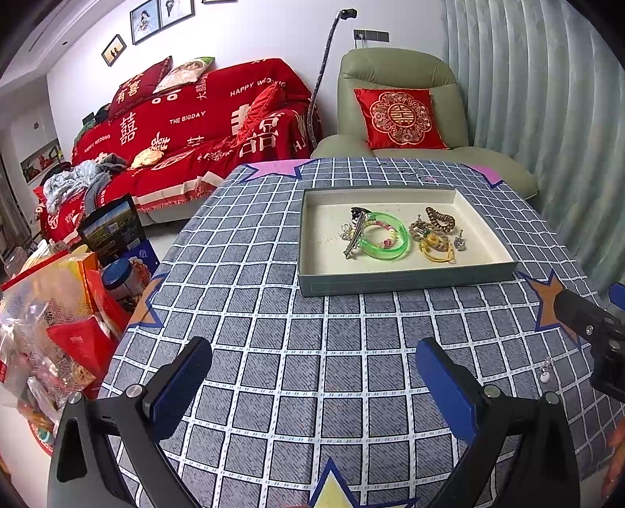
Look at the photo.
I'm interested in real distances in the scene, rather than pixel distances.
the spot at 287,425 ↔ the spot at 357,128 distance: 129 centimeters
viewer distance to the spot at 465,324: 23 centimeters
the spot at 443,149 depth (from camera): 101 centimeters
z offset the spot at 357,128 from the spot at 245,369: 93 centimeters
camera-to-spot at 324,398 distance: 19 centimeters
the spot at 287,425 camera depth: 17 centimeters
